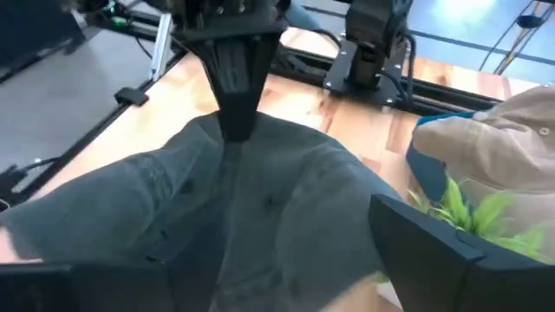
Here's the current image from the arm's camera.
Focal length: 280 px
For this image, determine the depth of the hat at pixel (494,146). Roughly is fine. Roughly 28 centimetres
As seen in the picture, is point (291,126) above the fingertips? Yes
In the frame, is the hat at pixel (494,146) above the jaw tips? Yes
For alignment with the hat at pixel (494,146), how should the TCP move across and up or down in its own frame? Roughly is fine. Right: 21 centimetres and down: 3 centimetres
